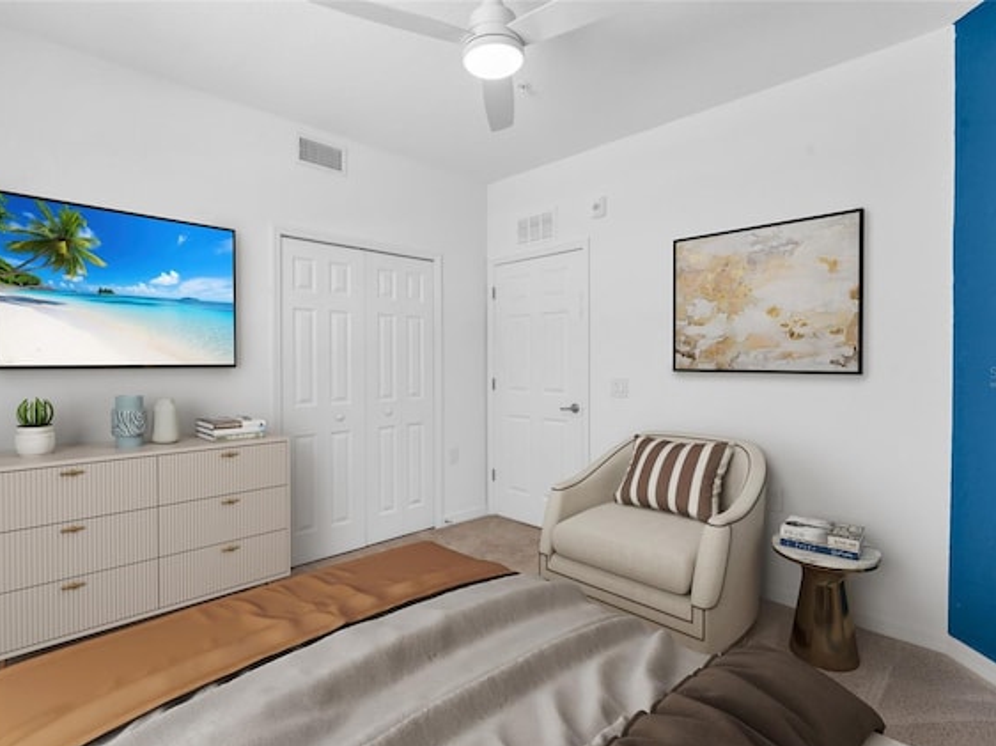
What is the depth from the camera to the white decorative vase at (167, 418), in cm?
273.7
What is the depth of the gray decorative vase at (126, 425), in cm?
257.8
